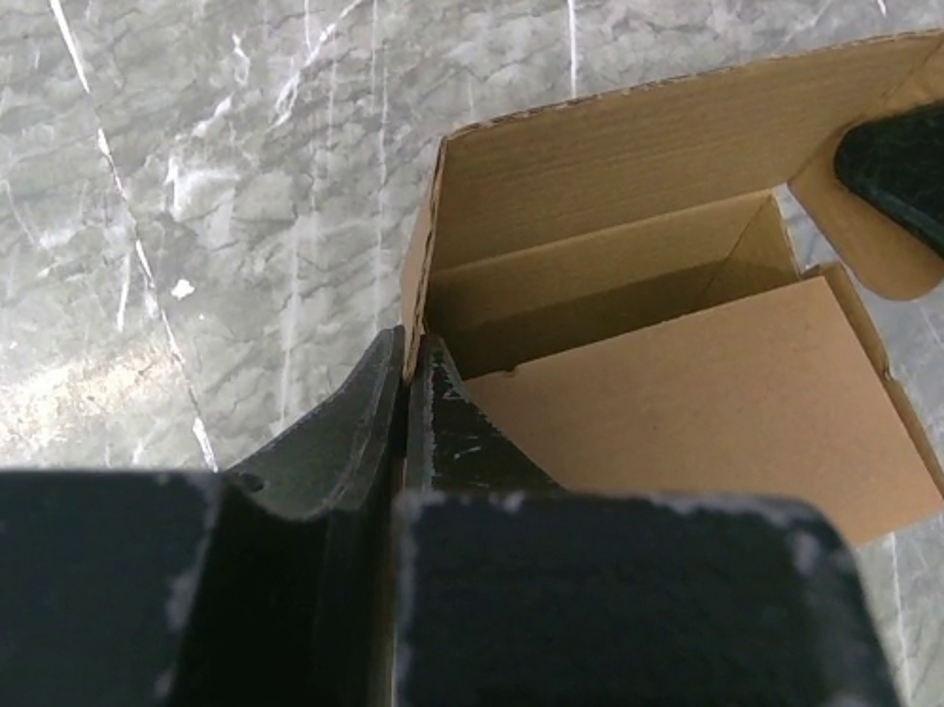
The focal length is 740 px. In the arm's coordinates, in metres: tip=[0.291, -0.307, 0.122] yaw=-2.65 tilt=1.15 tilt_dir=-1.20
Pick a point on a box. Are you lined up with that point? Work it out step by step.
Box: pixel (600, 252)
Where the gripper would land, going straight down: (345, 391)
Error right in the image ≈ 0.048 m
Error up in the image ≈ 0.028 m
Image right, in the arm's axes = (cos(yaw), sin(yaw)) = (cos(-2.65), sin(-2.65)) = (-0.882, -0.472)
Image up, in the arm's axes = (-sin(yaw), cos(yaw)) = (0.472, -0.882)
Move = error right × image right + error up × image up = 0.048 × (-0.882, -0.472) + 0.028 × (0.472, -0.882) = (-0.029, -0.047) m
Goal = tip + move = (0.291, -0.307) + (-0.029, -0.047) = (0.262, -0.354) m
Distance to move = √((-0.029)² + (-0.047)²) = 0.055 m
Lined up (within 0.02 m)? 0.055 ≥ 0.02, so no
